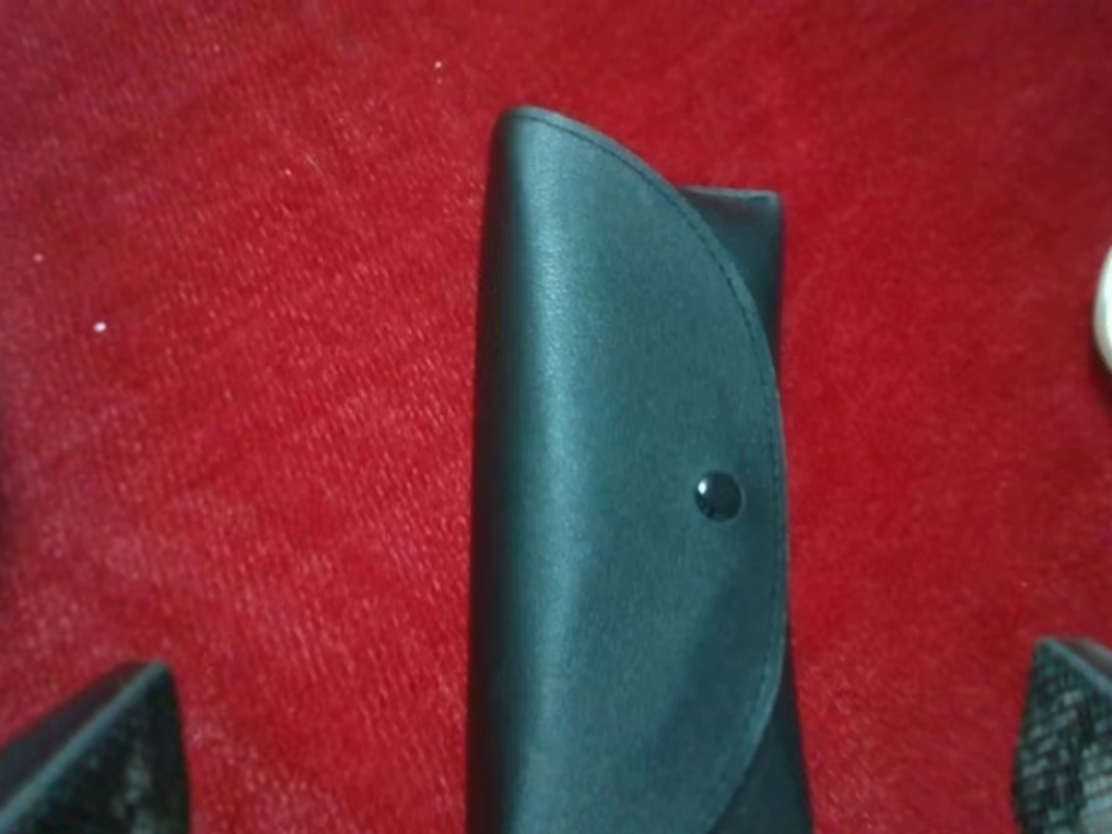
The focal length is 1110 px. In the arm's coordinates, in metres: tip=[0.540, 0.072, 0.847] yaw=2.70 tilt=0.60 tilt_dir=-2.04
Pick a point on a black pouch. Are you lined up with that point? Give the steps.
Black pouch: pixel (636, 758)
Where the gripper would land if lowered vertically: (571, 718)
Error right in the image ≈ 0.012 m
Error up in the image ≈ -0.007 m
Image right, in the arm's axes = (cos(yaw), sin(yaw)) = (cos(2.70), sin(2.70)) = (-0.904, 0.427)
Image up, in the arm's axes = (-sin(yaw), cos(yaw)) = (-0.427, -0.904)
Move = error right × image right + error up × image up = 0.012 × (-0.904, 0.427) + (-0.007) × (-0.427, -0.904) = (-0.008, 0.011) m
Goal = tip + move = (0.540, 0.072) + (-0.008, 0.011) = (0.532, 0.083) m
Length of the move = √((-0.008)² + 0.011²) = 0.014 m
Lined up (within 0.02 m)? 0.014 < 0.02, so yes
